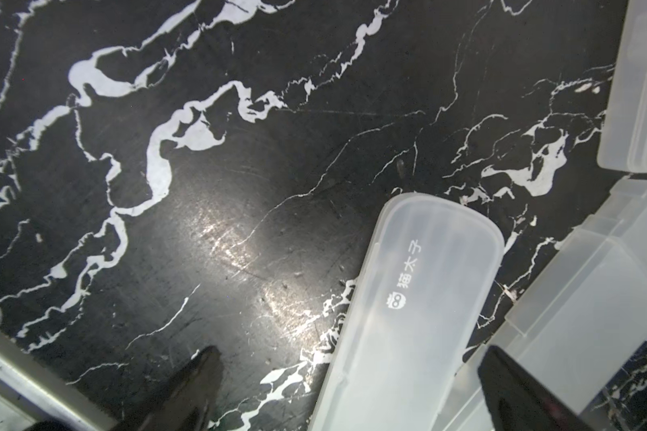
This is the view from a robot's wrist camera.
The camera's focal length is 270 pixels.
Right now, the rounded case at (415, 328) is 7.2 cm from the gripper tips.
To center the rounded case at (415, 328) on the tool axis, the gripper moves 3.6 cm right and 4.1 cm down.
